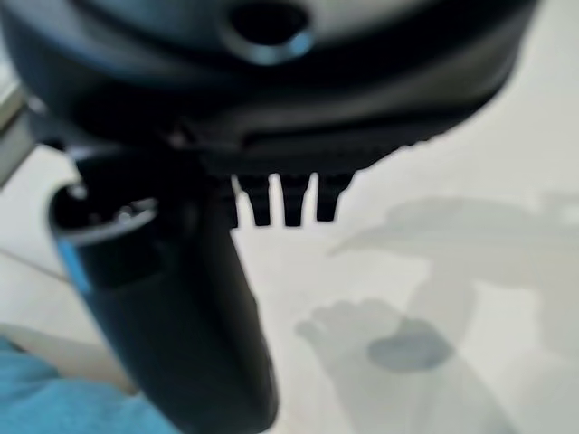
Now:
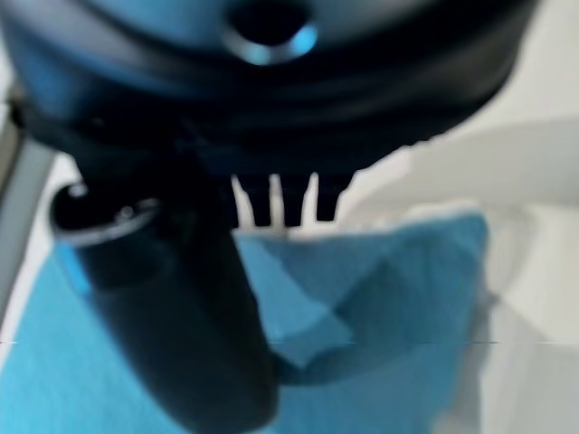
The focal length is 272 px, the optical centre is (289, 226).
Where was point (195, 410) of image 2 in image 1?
on the gripper
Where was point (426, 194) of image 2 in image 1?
hidden
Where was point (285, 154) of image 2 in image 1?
on the gripper
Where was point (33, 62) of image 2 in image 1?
on the gripper
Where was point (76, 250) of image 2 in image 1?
on the gripper
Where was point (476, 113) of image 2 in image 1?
on the gripper
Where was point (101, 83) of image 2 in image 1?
on the gripper
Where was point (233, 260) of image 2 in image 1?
on the gripper
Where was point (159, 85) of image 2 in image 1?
on the gripper
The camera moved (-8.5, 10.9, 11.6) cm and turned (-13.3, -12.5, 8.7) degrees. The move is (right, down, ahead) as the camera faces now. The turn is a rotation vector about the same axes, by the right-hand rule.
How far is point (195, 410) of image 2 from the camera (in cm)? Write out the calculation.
Same point in image 1: it moves with the camera, so can't triangulate
Depth by eye ≈ 8.8 cm
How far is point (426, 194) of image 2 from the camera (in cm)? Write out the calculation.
Same point in image 1: hidden, so can't triangulate
Depth by eye ≈ 26.2 cm
